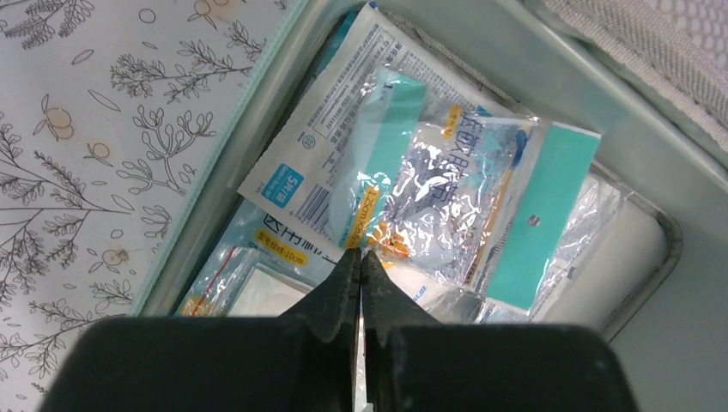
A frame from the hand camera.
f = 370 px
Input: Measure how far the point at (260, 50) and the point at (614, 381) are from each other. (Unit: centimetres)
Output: It's about 17.2 centimetres.
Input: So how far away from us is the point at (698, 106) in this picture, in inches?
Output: Depth: 3.8 inches.
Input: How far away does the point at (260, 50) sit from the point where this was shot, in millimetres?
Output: Somewhere near 164 millimetres.
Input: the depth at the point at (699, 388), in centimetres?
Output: 18.2 centimetres.
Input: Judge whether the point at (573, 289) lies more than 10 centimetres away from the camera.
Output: yep
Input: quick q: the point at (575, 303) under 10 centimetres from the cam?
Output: nope
